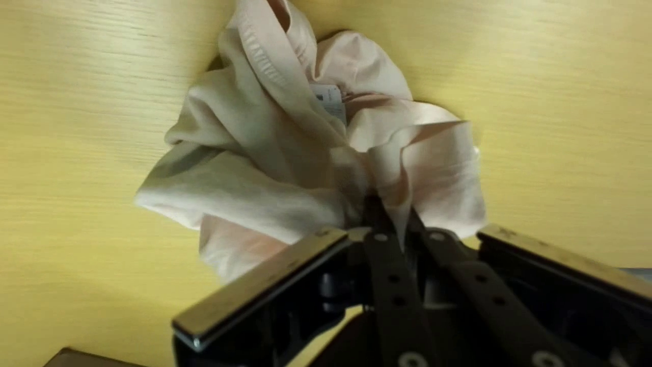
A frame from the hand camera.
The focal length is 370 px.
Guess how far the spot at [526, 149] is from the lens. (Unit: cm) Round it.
37 centimetres.
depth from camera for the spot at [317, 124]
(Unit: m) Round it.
0.21 metres.
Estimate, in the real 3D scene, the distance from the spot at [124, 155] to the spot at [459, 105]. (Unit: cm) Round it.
29 centimetres.
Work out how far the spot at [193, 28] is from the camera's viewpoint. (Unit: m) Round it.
0.25 metres.
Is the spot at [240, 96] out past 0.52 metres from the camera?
No.
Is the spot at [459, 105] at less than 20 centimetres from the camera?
No.
